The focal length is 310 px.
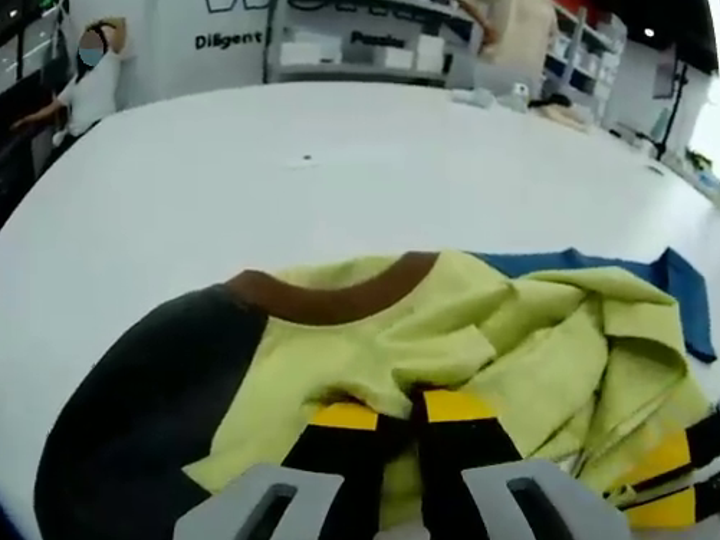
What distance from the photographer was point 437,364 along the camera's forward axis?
4.53 inches

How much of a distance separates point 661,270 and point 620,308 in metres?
0.187

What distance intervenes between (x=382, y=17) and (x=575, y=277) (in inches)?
113.01

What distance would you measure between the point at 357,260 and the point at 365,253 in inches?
1.28

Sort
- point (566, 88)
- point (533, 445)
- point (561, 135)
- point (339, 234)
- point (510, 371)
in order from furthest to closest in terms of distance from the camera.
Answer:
point (566, 88), point (561, 135), point (339, 234), point (510, 371), point (533, 445)

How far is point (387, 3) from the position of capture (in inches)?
62.64

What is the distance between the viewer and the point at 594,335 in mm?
129

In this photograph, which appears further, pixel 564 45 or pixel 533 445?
pixel 564 45

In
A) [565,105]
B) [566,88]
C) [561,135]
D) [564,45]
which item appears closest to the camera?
[561,135]

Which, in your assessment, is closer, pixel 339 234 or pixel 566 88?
pixel 339 234

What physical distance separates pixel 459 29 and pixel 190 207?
3.217 m

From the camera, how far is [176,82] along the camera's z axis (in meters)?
1.679

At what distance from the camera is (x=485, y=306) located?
0.135 metres

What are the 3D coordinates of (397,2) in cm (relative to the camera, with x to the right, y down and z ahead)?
(18.2, -181.6, 147.4)

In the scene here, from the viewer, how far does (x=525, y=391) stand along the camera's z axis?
10.6 centimetres

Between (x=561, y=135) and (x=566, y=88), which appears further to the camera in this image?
(x=566, y=88)

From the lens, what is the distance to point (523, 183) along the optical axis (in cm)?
33.8

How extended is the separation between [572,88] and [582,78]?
31.58 inches

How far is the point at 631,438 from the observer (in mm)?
93

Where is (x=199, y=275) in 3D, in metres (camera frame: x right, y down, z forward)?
(-0.106, 0.005, 0.182)

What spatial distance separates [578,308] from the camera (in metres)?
0.141

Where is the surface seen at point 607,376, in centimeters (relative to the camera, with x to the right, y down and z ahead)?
(12.8, 6.1, 11.6)

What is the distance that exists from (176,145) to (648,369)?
1.747 feet
